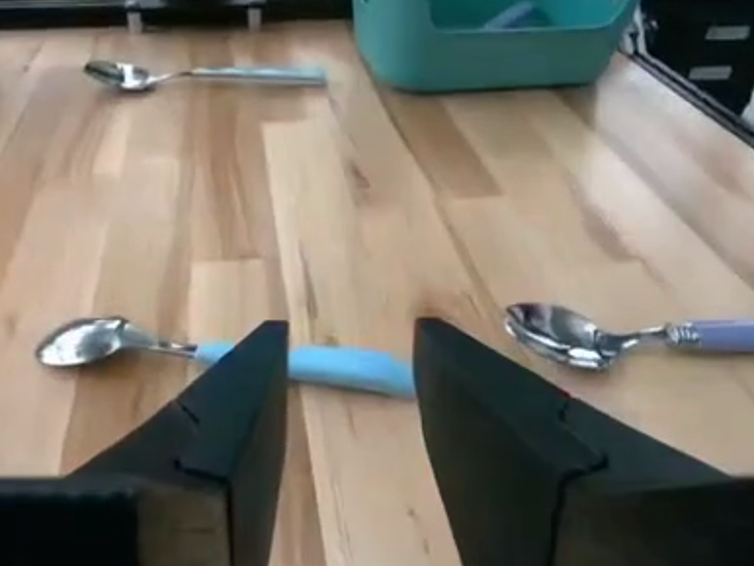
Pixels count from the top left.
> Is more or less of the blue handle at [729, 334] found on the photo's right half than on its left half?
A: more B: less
A
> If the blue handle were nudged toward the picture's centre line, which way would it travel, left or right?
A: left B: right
A
